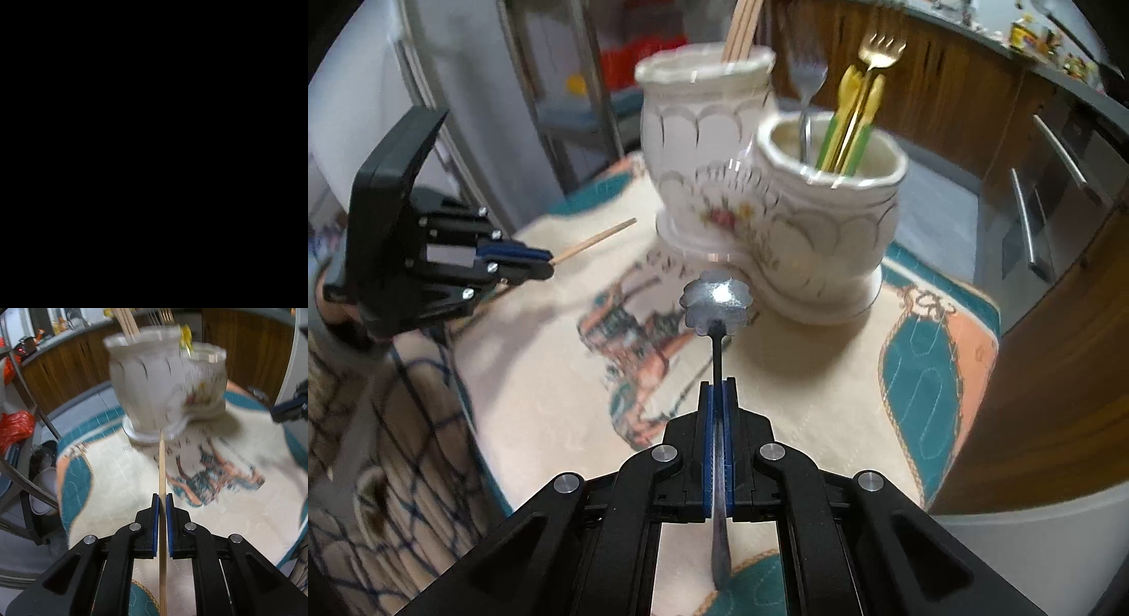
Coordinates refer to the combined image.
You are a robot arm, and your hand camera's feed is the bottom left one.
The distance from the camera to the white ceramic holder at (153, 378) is 13 centimetres.
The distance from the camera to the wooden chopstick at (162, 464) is 14 centimetres.
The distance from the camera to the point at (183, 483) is 18 centimetres.
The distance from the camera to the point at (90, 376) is 123 centimetres.
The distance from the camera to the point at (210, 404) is 20 centimetres.
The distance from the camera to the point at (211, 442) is 21 centimetres.
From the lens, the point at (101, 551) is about 6 centimetres away.
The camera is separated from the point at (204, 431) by 22 centimetres.
